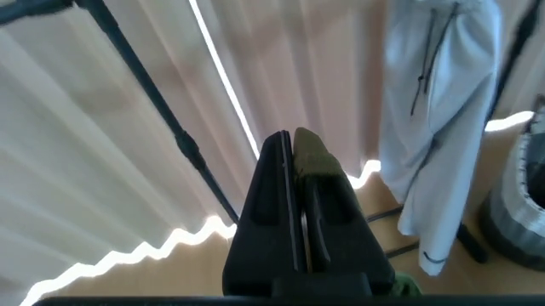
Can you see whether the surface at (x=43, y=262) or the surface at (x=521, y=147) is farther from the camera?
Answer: the surface at (x=43, y=262)
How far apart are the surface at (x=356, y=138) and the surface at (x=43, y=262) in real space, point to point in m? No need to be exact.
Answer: around 1.35 meters
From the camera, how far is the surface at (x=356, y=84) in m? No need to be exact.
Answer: around 0.85 meters
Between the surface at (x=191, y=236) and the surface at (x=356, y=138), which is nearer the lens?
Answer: the surface at (x=356, y=138)
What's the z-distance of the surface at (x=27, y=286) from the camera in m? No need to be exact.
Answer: around 1.20 meters
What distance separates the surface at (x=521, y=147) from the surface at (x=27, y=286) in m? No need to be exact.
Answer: around 1.87 meters
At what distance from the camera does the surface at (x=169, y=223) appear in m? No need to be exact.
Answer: around 1.15 meters
